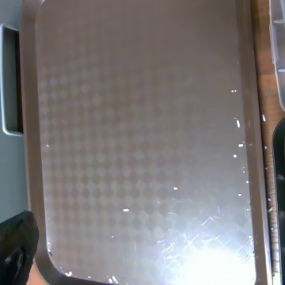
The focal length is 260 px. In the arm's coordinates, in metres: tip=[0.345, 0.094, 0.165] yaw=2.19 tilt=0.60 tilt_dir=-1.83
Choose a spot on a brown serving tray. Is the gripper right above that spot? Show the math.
Brown serving tray: at (140, 119)
Going straight down, the gripper lands at: (231, 180)
Gap right in the image: about -0.101 m
Gap up in the image: about 0.063 m
Image right, in the arm's axes = (cos(yaw), sin(yaw)) = (cos(2.19), sin(2.19)) = (-0.580, 0.814)
Image up, in the arm's axes = (-sin(yaw), cos(yaw)) = (-0.814, -0.580)
Move = gap right * image right + gap up * image up = -0.101 * (-0.580, 0.814) + 0.063 * (-0.814, -0.580) = (0.007, -0.119) m
New position = tip + move = (0.345, 0.094) + (0.007, -0.119) = (0.352, -0.025) m
Length of the move = sqrt(0.007^2 + (-0.119)^2) = 0.119 m
Lined up (within 0.02 m)? 0.119 >= 0.02, so no
